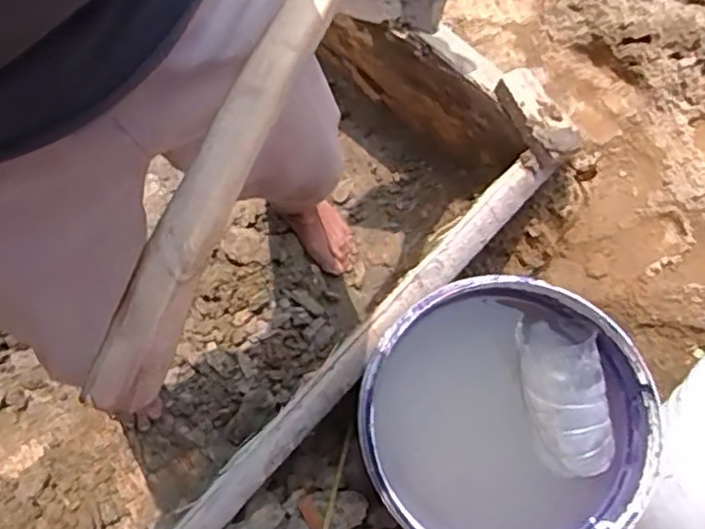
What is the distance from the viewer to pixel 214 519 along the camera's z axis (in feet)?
2.602

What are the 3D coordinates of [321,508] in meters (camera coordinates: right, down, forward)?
(-0.048, 0.341, 0.927)

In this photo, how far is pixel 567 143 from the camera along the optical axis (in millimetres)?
907

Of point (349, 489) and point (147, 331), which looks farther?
point (349, 489)

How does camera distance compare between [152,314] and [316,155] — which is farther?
[316,155]

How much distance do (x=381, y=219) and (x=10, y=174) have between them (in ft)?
2.770

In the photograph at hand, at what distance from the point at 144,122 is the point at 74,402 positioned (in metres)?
0.819

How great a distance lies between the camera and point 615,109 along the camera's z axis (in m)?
1.096

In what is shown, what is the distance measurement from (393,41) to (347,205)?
318mm

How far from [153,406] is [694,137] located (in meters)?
0.947

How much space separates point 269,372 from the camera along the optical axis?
3.496 feet

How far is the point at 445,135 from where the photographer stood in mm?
1145

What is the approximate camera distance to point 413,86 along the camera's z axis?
3.497ft

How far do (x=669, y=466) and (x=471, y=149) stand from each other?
0.562m

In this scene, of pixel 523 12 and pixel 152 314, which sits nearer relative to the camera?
pixel 152 314

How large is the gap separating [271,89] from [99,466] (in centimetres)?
86.1

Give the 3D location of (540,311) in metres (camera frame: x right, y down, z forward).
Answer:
(0.219, 0.056, 0.822)

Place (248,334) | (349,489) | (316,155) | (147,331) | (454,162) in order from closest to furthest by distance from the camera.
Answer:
(147,331) → (316,155) → (349,489) → (248,334) → (454,162)

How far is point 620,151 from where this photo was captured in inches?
42.54

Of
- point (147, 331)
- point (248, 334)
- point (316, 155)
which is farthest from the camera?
point (248, 334)

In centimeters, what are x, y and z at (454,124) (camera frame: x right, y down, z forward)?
(16.0, -22.8, 110.3)

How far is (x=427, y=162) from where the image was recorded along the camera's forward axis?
3.958 ft

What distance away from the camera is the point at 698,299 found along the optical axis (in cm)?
102.3
